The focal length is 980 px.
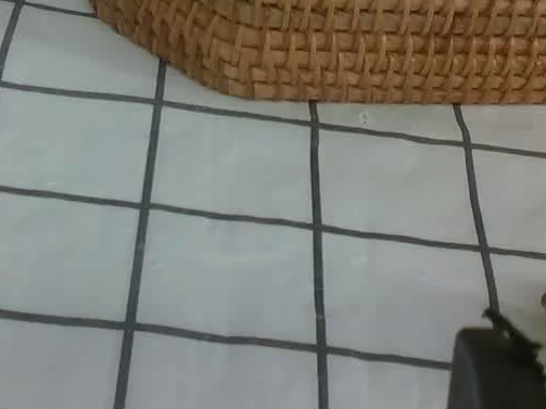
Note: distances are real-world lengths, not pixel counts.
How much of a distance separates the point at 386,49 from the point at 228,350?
4.16 inches

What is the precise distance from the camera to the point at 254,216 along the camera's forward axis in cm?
26.3

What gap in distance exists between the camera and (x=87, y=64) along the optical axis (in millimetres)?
290

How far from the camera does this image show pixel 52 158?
0.262 m

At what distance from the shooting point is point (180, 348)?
0.231 metres

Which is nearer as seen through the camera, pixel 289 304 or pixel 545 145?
pixel 289 304

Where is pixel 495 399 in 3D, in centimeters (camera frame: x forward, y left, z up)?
(9.7, -2.1, -1.9)

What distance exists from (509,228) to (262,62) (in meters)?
0.084

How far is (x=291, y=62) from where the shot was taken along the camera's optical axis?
28.2 cm

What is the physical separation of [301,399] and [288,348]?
0.54 inches

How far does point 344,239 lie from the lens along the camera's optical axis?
0.869ft

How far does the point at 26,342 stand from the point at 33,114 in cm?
7.5

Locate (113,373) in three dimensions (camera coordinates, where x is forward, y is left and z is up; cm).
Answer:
(22.3, 3.6, -3.8)

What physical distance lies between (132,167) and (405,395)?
93 mm

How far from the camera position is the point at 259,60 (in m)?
0.281

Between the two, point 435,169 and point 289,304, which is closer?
point 289,304

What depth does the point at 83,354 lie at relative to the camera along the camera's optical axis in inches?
8.86

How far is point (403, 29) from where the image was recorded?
28.1 centimetres

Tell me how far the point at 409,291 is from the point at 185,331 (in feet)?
0.201

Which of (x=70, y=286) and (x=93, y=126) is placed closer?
(x=70, y=286)

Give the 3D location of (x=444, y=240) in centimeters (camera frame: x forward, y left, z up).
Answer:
(27.2, -4.7, -1.0)
